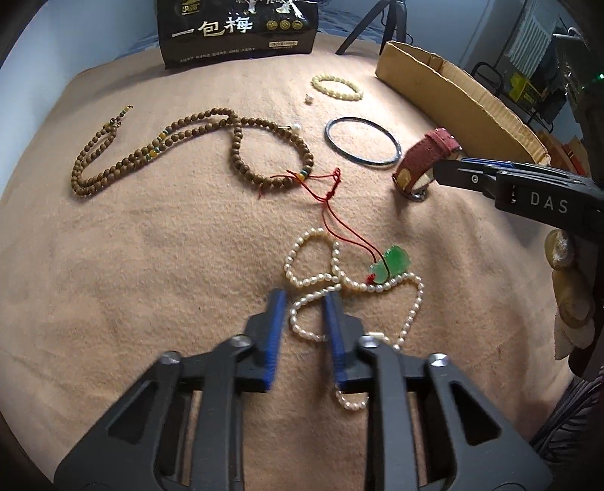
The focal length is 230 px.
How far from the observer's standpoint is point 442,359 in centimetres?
6.3

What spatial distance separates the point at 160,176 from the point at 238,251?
88 millimetres

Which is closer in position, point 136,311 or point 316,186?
point 136,311

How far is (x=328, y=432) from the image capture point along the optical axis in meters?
0.089

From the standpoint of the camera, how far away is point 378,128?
0.203 metres

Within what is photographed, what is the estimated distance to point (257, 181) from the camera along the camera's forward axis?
0.150m

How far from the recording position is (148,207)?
13.3cm

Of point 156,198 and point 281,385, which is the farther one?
point 156,198

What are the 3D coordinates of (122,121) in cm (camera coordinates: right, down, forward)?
(-19.6, -12.7, 17.3)

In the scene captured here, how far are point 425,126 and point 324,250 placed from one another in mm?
210

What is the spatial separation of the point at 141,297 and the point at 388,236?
158 mm

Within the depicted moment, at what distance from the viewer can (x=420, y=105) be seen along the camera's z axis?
236 millimetres

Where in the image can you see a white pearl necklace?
[355,287]

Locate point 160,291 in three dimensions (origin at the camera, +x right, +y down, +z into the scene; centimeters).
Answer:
(-8.0, 3.0, 11.2)

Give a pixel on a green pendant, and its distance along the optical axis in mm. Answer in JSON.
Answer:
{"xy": [391, 264], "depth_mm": 134}

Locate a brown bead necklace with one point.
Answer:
(185, 134)

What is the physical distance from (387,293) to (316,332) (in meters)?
0.048

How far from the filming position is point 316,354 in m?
0.110

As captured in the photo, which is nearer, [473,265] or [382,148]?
[473,265]

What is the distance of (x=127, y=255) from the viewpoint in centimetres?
11.7
